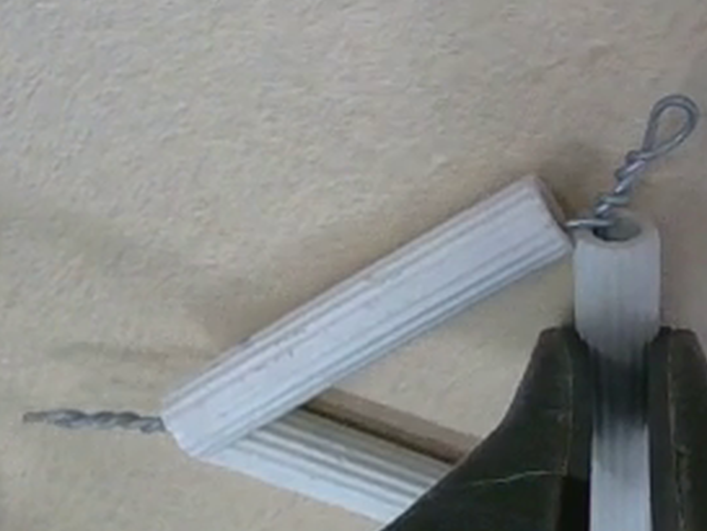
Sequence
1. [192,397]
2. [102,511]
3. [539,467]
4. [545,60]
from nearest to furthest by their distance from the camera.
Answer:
[539,467] < [545,60] < [192,397] < [102,511]

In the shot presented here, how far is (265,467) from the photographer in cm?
16.4

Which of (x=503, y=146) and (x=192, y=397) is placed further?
(x=192, y=397)

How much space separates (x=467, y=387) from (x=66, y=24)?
68 millimetres

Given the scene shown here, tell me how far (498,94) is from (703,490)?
0.061 metres

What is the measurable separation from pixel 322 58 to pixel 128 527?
84 mm

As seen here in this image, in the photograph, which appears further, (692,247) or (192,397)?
(192,397)

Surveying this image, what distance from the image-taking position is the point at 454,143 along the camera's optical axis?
13.8cm

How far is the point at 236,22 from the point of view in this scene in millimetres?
134

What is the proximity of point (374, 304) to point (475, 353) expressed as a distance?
17 millimetres

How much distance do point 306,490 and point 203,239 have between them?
40 millimetres

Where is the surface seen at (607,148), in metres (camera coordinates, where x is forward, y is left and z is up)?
(0.135, -0.031, 0.014)

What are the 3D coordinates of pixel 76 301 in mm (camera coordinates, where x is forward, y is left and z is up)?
(160, 35, -5)

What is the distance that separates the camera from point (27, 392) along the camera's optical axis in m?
0.169

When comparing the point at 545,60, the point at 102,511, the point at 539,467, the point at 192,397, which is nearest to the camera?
the point at 539,467

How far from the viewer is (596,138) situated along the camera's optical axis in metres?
0.134

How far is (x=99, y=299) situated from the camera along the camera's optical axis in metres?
0.159

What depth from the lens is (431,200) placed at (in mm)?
143

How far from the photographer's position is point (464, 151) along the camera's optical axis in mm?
138

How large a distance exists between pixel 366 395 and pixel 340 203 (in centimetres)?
3.0

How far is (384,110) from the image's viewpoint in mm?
137

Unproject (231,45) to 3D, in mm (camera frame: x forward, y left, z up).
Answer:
(136, 13, 25)

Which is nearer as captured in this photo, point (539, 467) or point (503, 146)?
point (539, 467)
